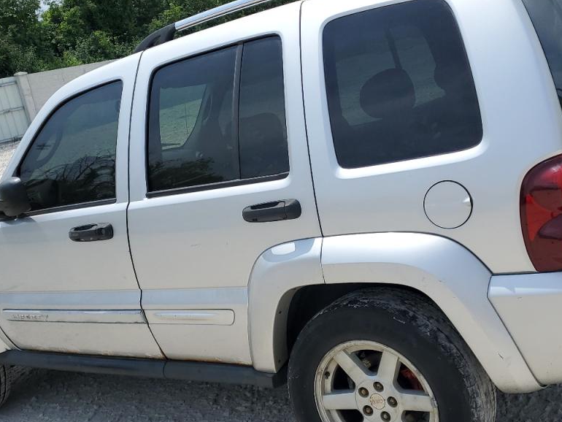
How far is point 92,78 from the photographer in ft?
11.8

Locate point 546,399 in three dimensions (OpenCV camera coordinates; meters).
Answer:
(1.25, 0.88, 3.32)

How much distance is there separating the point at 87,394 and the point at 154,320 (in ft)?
4.77

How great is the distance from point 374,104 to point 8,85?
2624cm

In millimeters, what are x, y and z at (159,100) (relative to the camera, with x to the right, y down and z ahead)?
(-563, -513, 3324)

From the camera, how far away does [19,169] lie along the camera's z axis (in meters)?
3.83

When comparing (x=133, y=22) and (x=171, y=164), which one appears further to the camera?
(x=133, y=22)

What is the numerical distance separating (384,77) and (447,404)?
1218 mm

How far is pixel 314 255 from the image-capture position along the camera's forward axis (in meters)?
2.71

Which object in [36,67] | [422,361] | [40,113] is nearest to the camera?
[422,361]

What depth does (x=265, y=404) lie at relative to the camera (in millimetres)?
3832

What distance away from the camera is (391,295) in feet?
8.76

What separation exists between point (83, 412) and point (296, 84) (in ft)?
8.22

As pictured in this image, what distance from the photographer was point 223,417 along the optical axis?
12.4 ft

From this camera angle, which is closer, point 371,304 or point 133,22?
point 371,304

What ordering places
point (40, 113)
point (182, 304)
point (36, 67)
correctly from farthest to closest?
point (36, 67)
point (40, 113)
point (182, 304)

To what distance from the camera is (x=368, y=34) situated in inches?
107

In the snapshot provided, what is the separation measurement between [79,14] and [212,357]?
33.3 meters

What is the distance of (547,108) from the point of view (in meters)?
2.35

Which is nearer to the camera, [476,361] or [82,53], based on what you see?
[476,361]

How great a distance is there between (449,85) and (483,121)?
7.7 inches

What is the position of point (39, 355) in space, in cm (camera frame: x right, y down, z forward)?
(-132, 79, 389)

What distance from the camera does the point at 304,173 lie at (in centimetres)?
275
